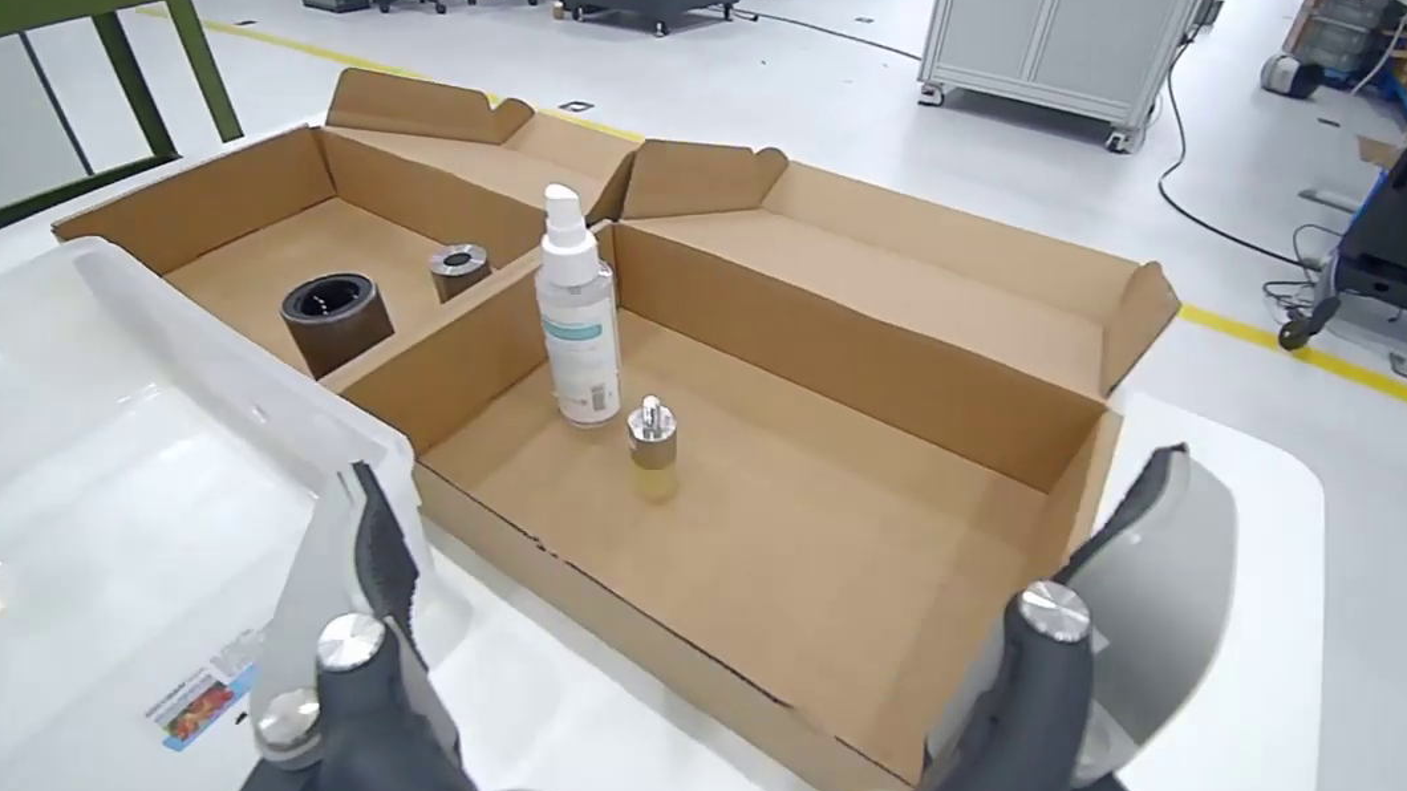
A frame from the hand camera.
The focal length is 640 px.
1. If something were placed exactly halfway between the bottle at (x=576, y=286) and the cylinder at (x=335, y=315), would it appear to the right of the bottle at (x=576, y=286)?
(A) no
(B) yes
(A)
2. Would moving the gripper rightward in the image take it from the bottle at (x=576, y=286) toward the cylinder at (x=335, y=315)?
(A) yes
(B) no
(B)
